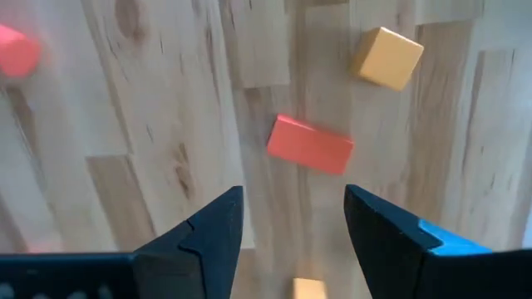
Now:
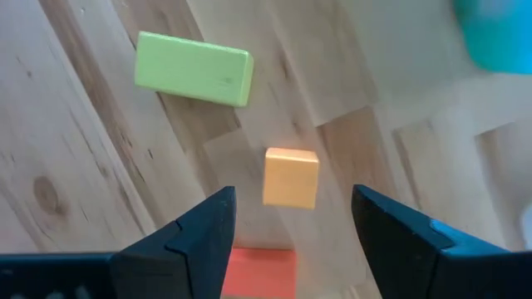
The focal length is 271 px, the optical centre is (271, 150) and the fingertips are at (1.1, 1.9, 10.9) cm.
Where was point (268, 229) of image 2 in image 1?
[334, 111]
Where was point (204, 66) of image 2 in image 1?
out of view
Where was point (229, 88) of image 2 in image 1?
out of view
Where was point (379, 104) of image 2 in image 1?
[480, 20]
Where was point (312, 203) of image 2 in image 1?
[402, 83]
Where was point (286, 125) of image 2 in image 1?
[390, 14]
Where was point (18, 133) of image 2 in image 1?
out of view
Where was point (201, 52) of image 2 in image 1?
out of view
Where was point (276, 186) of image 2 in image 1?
[378, 58]
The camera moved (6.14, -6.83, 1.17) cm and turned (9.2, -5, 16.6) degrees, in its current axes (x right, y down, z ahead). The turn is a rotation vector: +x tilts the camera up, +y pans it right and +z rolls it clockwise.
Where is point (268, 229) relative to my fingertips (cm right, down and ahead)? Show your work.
Same point in image 1: (334, 111)
Lens distortion: small
With the camera's turn undone = (334, 111) rotated by (-9.2, 5, -16.6) degrees = (350, 134)
Disparity in y = 134 − 229 = -95 px
Pixels from centre = 134 − 150 = -16 px
Depth = (focal length × move down − pixels from centre × move ahead) / disparity = (271 × (-6.83) − (-16) × 1.17) / (-95) = (-1850.93 − (-18.72)) / (-95) = -1832.21 / (-95) = 19.3 cm
Right of the camera = (x − centre x) × depth / focal length = (268 − 271) × 19.3 / 271 = -0.2 cm
Down from the camera = (y − centre y) × depth / focal length = (229 − 150) × 19.3 / 271 = 5.6 cm
Offset = (right, down, depth) − fingertips = (-0.2, 5.6, 19.3) − (1.1, 1.9, 10.9) = (-1.3, 3.7, 8.4) cm
Is that point where the fingertips would close? no
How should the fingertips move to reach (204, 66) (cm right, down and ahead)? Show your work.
Same point in image 1: out of view, so can't triangulate
Estimated depth ≈ 14.4 cm
Right of the camera = (x − centre x) × depth / focal length = (204 − 271) × 14.4 / 271 = -3.6 cm
Down from the camera = (y − centre y) × depth / focal length = (66 − 150) × 14.4 / 271 = -4.5 cm
Offset = (right, down, depth) − fingertips = (-3.6, -4.5, 14.4) − (1.1, 1.9, 10.9) = (-4.7, -6.4, 3.5) cm
Is that point where the fingertips would close? no
